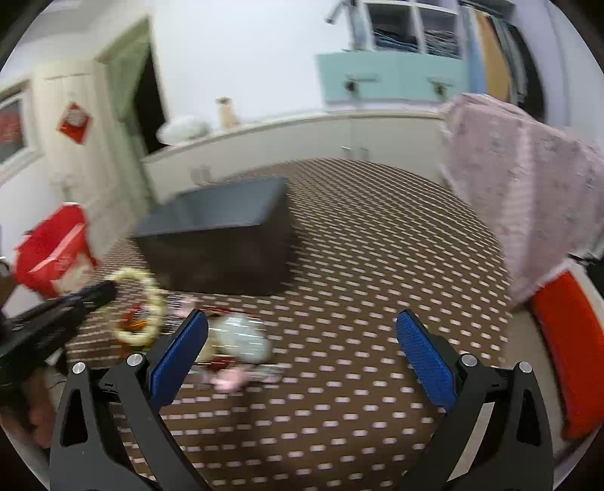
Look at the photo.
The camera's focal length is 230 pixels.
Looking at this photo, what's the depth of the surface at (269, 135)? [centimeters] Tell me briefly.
Approximately 92.1 cm.
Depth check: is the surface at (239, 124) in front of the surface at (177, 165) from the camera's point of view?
No.
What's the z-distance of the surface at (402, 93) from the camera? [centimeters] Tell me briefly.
The surface at (402, 93) sits about 79.4 cm away.
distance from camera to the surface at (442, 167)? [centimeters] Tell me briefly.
Around 84.2 cm.
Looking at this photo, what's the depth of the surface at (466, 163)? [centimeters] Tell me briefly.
Estimated at 72.9 cm.
